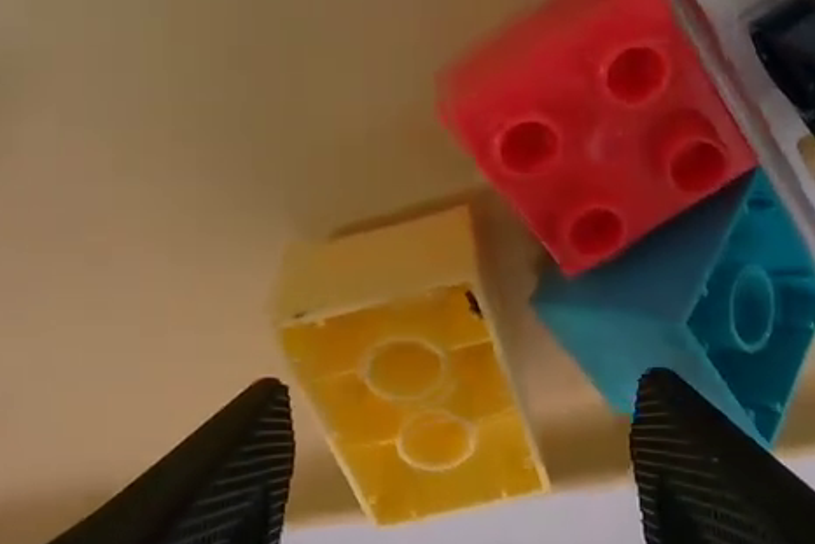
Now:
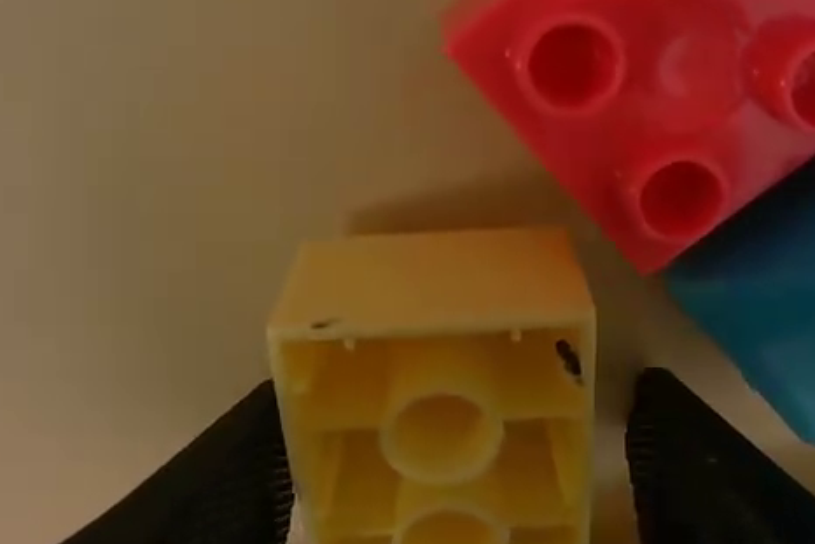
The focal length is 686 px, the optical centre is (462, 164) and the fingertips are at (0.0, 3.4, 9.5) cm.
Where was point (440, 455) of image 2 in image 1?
[412, 383]
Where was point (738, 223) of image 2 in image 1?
[630, 250]
